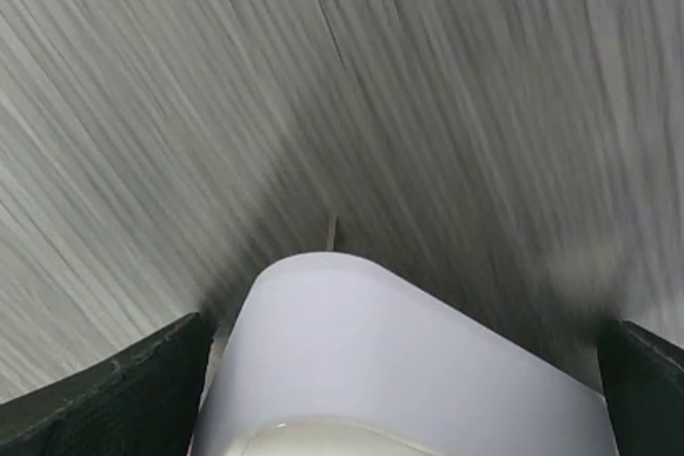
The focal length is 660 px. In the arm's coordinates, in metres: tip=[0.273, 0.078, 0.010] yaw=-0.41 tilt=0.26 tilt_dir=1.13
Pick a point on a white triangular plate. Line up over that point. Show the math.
White triangular plate: pixel (391, 369)
Spot straight below the gripper: (408, 334)
Offset right in the picture ≈ -0.003 m
Offset up in the picture ≈ 0.026 m (as if seen from straight overhead; perspective puts the point's pixel below the landing spot)
Picture right, in the arm's axes = (cos(yaw), sin(yaw)) = (cos(-0.41), sin(-0.41)) = (0.917, -0.399)
Picture up, in the arm's axes = (-sin(yaw), cos(yaw)) = (0.399, 0.917)
Move = offset right × picture right + offset up × picture up = -0.003 × (0.917, -0.399) + 0.026 × (0.399, 0.917) = (0.008, 0.025) m
New position = tip + move = (0.273, 0.078) + (0.008, 0.025) = (0.281, 0.103) m
Distance to move = √(0.008² + 0.025²) = 0.026 m
Already lined up (within 0.02 m)? 0.026 ≥ 0.02, so no
